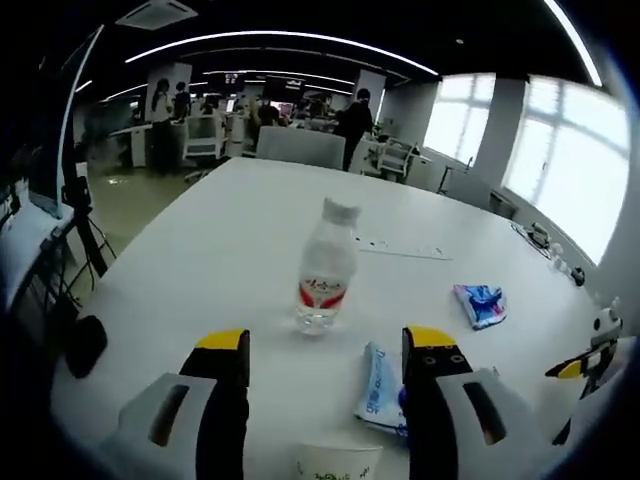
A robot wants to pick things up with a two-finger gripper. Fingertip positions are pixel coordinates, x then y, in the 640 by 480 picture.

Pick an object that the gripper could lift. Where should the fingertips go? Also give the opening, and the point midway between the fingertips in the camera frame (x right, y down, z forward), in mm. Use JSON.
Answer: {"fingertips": [[297, 233], [371, 239]], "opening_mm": 65, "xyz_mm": [8, -1, 178]}

